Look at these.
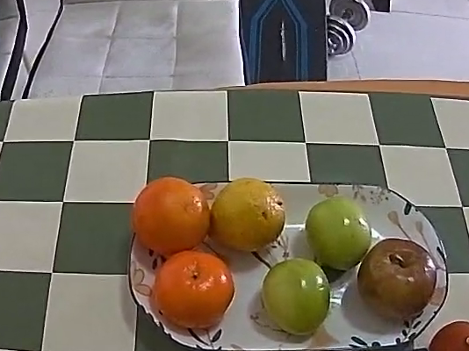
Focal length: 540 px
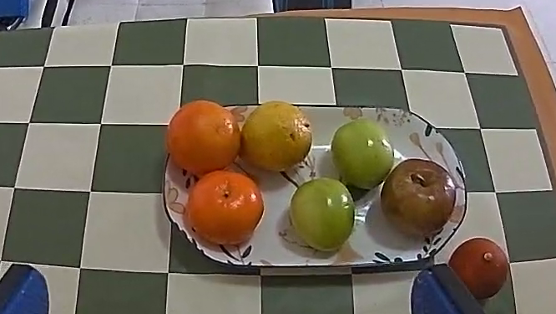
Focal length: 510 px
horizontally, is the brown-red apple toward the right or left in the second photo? Right
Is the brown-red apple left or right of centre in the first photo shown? Right
